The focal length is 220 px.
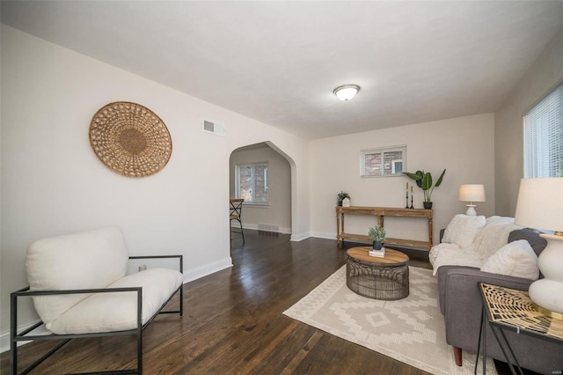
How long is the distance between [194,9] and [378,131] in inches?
167

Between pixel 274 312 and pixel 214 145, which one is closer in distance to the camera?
pixel 274 312

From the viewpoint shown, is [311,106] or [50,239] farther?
[311,106]

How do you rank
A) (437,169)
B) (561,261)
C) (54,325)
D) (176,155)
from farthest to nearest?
(437,169), (176,155), (54,325), (561,261)

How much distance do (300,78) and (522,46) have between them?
2.02 m

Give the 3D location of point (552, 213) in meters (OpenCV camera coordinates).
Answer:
(1.35, 0.13, 1.10)

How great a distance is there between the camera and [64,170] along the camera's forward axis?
78.4 inches

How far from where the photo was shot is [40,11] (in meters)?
1.59

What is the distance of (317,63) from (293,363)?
258 centimetres

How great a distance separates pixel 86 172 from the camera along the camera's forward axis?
6.95ft

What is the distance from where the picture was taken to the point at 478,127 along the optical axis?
3.90 m

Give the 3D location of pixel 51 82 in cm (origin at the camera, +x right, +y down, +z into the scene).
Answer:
(-201, -92, 193)

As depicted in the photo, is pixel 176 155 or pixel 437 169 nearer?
pixel 176 155

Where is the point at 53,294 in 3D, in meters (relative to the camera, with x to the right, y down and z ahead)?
(-1.35, 0.63, 1.31)

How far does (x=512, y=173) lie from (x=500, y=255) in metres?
2.19

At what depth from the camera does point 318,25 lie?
1.70m

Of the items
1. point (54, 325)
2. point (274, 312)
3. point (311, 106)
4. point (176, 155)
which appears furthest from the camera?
point (311, 106)

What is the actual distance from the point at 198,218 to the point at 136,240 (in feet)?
2.63

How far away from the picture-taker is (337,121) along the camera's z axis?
4.21 meters

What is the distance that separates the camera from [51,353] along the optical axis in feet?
5.14

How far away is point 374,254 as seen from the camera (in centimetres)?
260

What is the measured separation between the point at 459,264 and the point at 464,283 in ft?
2.78

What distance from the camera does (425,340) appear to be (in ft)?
5.72
